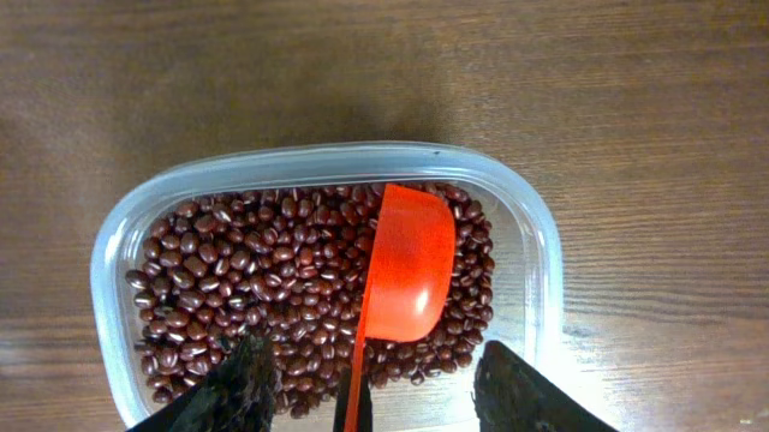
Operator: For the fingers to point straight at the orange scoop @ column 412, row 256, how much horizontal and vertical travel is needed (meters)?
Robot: right: 0.011; up: 0.001
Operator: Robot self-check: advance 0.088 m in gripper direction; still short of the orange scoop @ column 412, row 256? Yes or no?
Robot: No.
